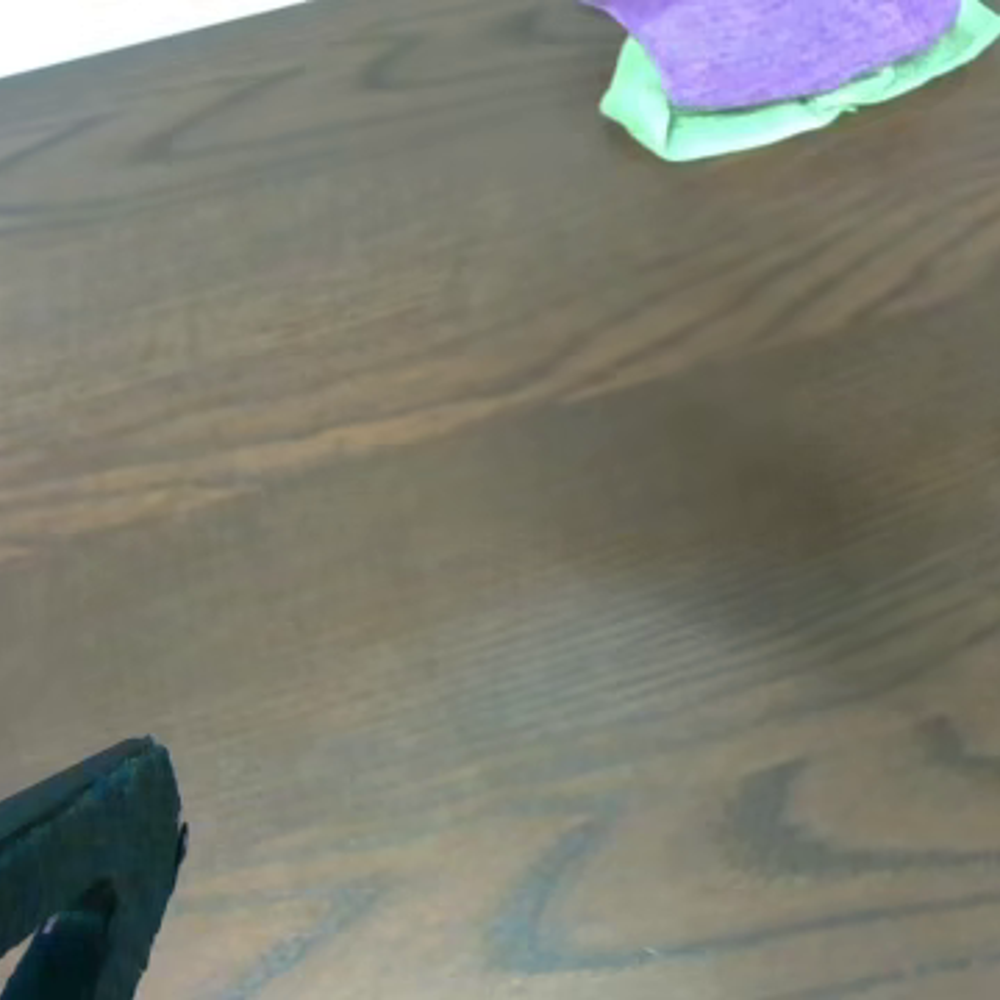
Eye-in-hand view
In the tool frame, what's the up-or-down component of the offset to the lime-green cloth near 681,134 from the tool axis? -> Up by 0.048 meters
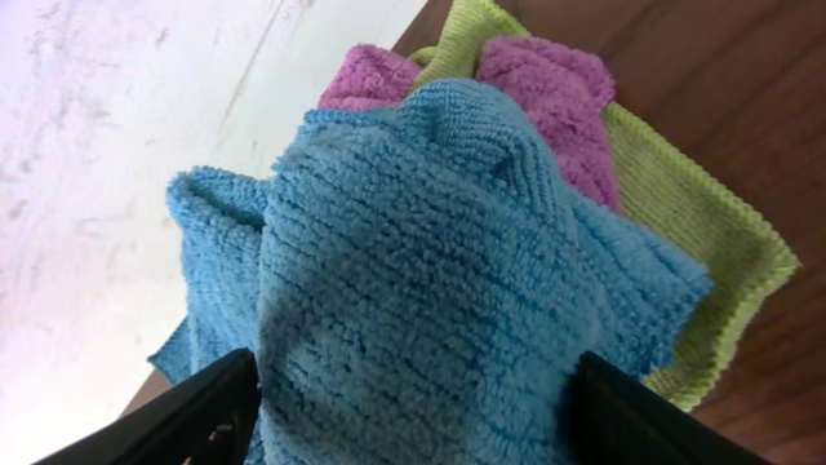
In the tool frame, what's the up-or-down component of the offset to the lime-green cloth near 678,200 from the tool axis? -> Up by 0.029 meters
